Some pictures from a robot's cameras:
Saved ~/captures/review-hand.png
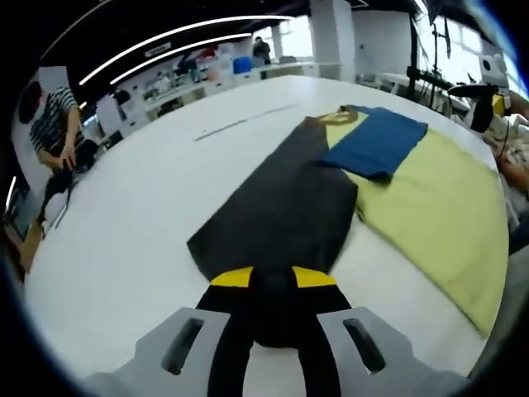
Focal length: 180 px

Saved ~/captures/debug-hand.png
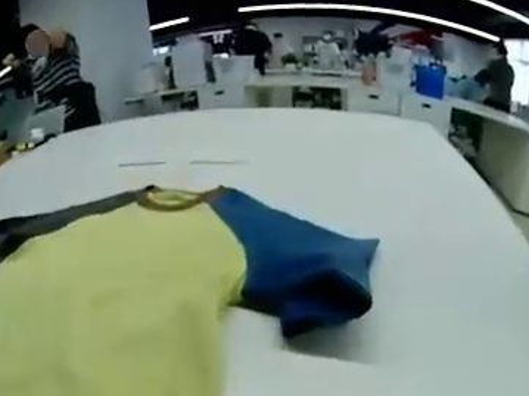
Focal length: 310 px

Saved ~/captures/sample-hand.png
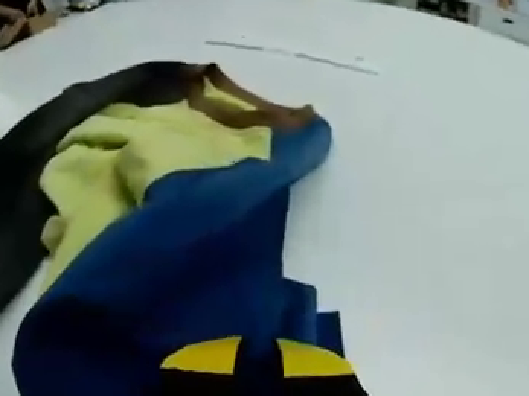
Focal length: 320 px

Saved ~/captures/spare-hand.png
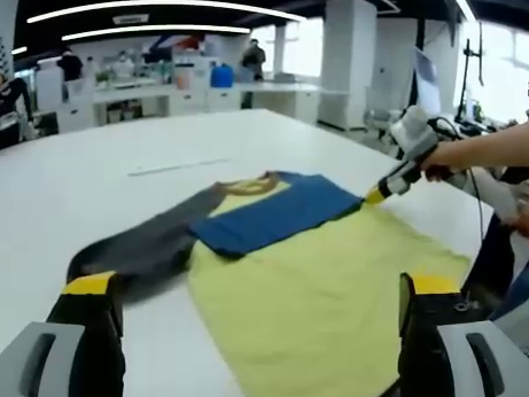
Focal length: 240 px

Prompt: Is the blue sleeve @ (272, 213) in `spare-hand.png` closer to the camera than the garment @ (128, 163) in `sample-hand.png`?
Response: No.

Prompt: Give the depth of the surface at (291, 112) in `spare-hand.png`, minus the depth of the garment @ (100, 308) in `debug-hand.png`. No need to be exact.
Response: 280 centimetres.

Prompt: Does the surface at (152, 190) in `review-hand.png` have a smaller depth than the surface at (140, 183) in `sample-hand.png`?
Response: No.

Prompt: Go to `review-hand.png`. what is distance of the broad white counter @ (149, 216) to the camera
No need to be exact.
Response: 19 centimetres.

